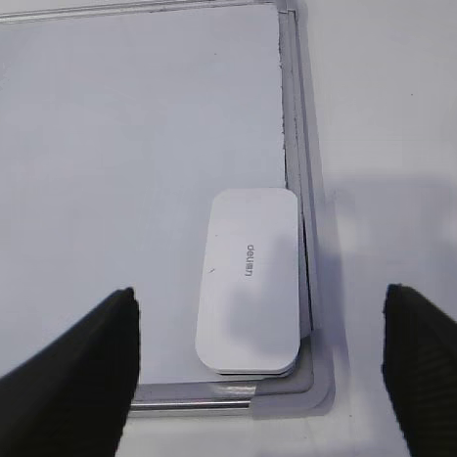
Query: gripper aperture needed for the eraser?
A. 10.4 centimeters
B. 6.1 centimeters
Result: B
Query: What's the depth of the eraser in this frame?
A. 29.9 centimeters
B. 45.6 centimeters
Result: A
